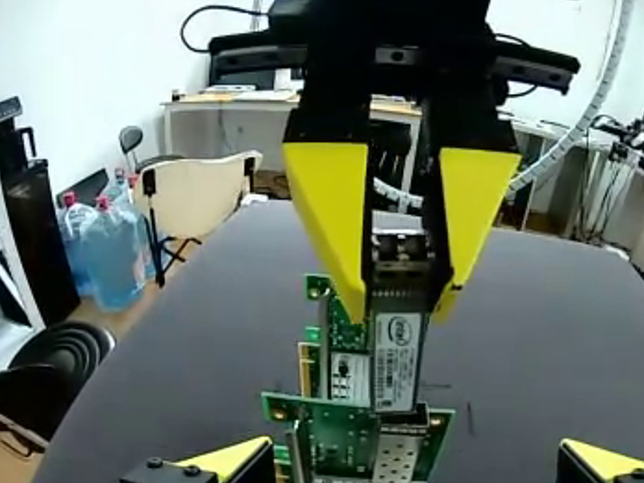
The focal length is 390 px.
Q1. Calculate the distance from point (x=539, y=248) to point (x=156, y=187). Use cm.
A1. 122

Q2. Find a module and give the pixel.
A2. (x=400, y=322)

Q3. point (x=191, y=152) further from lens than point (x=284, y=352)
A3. yes

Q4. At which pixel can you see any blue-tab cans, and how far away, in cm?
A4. not in frame

